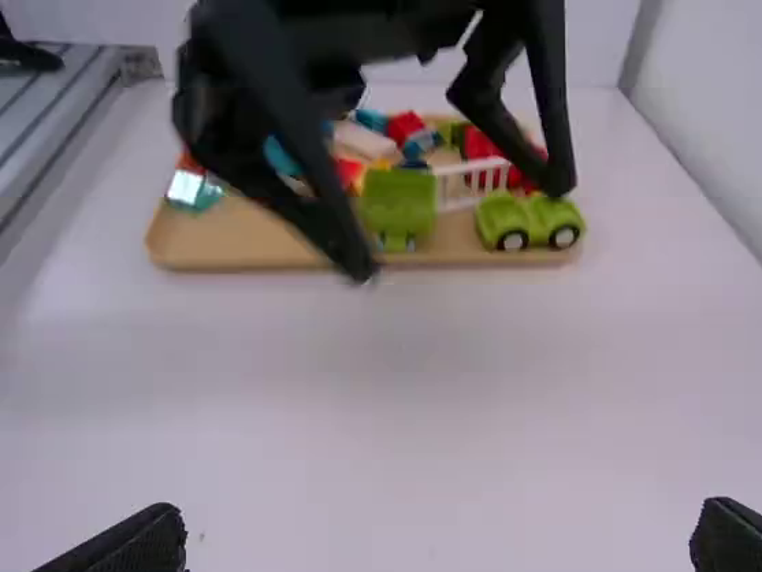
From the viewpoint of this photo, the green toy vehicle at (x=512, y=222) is 46.3 cm away.
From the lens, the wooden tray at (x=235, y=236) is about 47.3 cm away.
